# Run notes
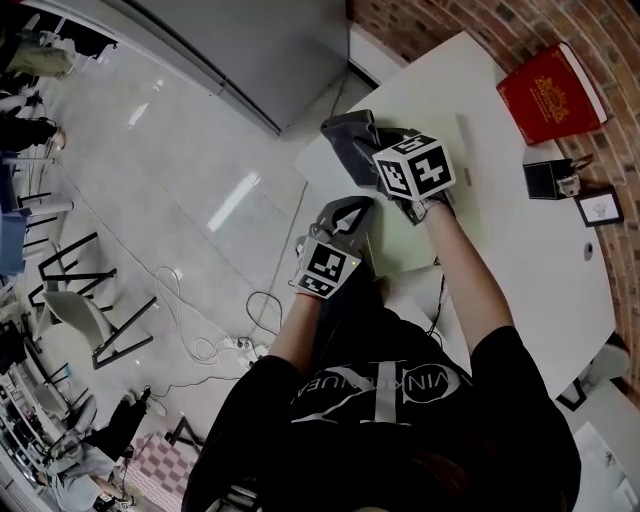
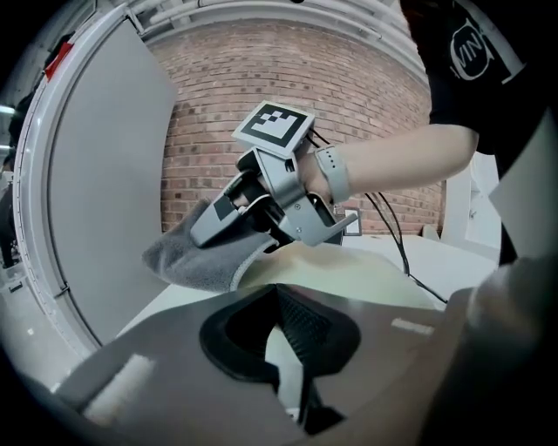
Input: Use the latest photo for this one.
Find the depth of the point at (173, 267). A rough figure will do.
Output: around 6 inches
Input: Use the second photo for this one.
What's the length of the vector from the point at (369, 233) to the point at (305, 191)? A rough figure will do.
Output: around 31 inches
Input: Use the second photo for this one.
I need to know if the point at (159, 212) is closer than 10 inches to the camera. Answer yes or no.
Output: no
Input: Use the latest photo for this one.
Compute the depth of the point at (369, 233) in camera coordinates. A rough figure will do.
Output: around 28 inches
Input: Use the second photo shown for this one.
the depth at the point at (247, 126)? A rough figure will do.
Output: around 5 inches
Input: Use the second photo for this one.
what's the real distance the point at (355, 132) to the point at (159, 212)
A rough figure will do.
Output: around 45 inches
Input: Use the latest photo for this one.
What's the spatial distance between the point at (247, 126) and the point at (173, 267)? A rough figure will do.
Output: around 8 inches
